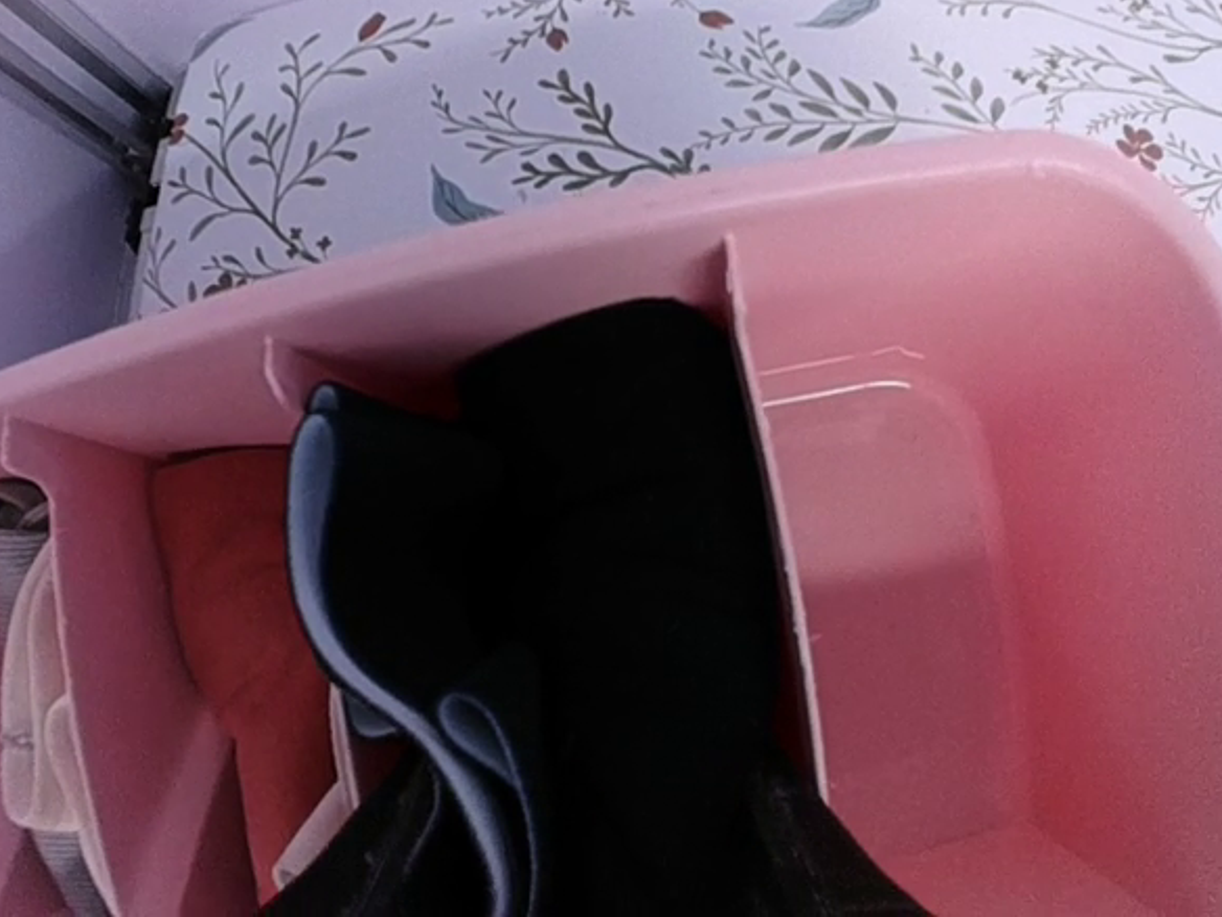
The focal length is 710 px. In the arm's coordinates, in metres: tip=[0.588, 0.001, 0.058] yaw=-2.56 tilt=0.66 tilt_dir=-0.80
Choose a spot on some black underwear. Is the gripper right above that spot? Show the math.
Black underwear: at (597, 583)
Where the gripper would land: (593, 765)
Gap right in the image ≈ 0.003 m
Gap up in the image ≈ 0.028 m
Image right, in the arm's axes = (cos(yaw), sin(yaw)) = (cos(-2.56), sin(-2.56)) = (-0.836, -0.549)
Image up, in the arm's axes = (-sin(yaw), cos(yaw)) = (0.549, -0.836)
Move = gap right * image right + gap up * image up = 0.003 * (-0.836, -0.549) + 0.028 * (0.549, -0.836) = (0.013, -0.025) m
Target = tip + move = (0.588, 0.001) + (0.013, -0.025) = (0.601, -0.024) m
Length of the move = sqrt(0.013^2 + (-0.025)^2) = 0.028 m
Lined up (within 0.02 m)? 0.028 >= 0.02, so no
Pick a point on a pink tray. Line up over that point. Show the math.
Pink tray: at (1015, 436)
Where the gripper would land: (593, 765)
Gap right in the image ≈ 0.081 m
Gap up in the image ≈ 0.051 m
Image right, in the arm's axes = (cos(yaw), sin(yaw)) = (cos(-2.56), sin(-2.56)) = (-0.836, -0.549)
Image up, in the arm's axes = (-sin(yaw), cos(yaw)) = (0.549, -0.836)
Move = gap right * image right + gap up * image up = 0.081 * (-0.836, -0.549) + 0.051 * (0.549, -0.836) = (-0.040, -0.087) m
Target = tip + move = (0.588, 0.001) + (-0.040, -0.087) = (0.548, -0.086) m
Length of the move = sqrt((-0.040)^2 + (-0.087)^2) = 0.096 m
Lined up before the move (within 0.02 m)? 0.096 >= 0.02, so no
